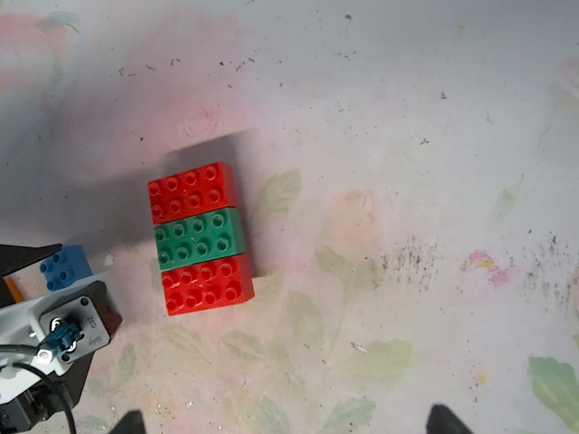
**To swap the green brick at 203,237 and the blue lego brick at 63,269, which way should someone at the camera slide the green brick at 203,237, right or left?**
Left

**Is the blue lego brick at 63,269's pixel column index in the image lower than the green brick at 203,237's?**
Yes

